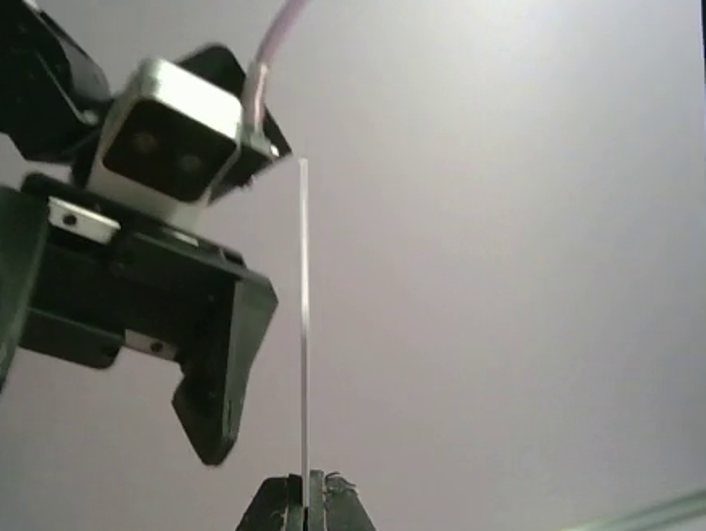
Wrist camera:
Let me know whether point (595, 454) is farther from the camera than 0.57 m. -> Yep
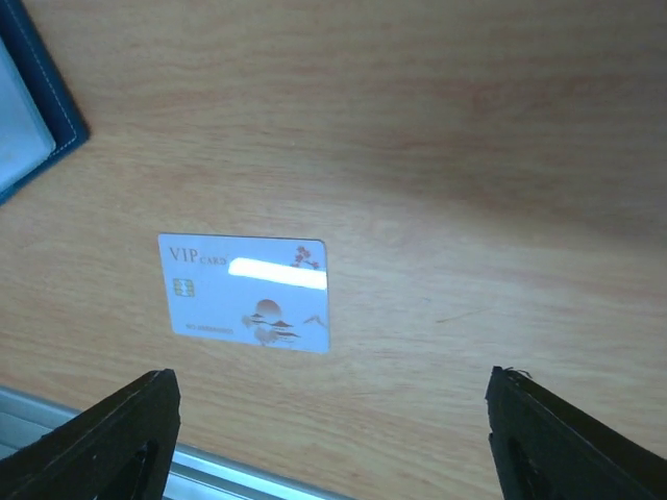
Let me know whether point (283, 286) is farther from the camera than 0.34 m. -> Nope
